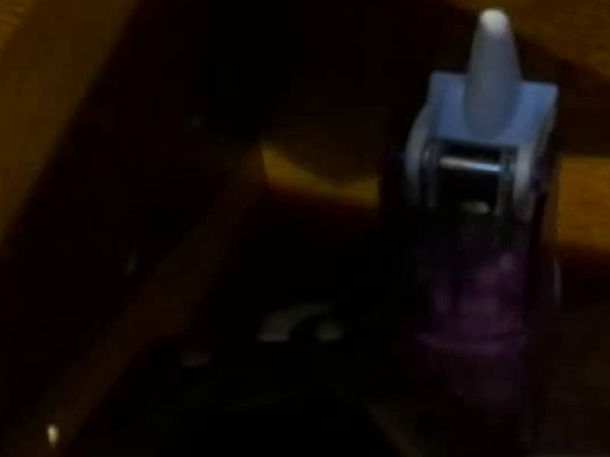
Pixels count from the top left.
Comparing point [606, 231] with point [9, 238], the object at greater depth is point [606, 231].
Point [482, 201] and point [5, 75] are 7.6 centimeters apart.
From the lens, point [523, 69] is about 15.4 centimeters away.
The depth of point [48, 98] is 11.6 centimeters.
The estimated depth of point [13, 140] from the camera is 11.2 centimeters.
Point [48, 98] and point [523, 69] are 8.6 centimeters apart.
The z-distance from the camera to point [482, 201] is 13.8 centimeters.
